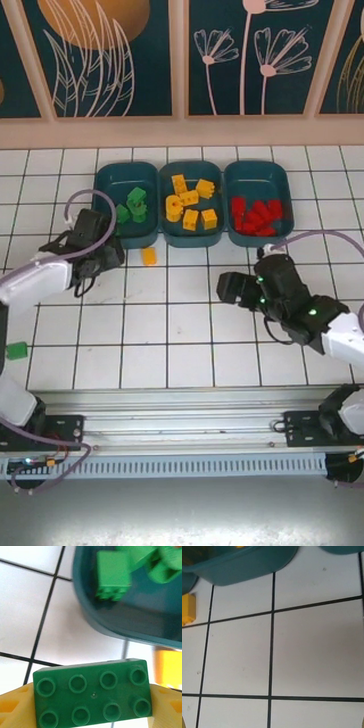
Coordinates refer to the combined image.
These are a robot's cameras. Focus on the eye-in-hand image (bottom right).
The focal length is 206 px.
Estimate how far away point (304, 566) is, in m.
0.242
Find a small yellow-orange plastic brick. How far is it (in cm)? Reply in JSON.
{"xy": [185, 609], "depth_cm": 29.6}
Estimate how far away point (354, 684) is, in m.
0.187
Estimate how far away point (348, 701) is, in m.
0.186
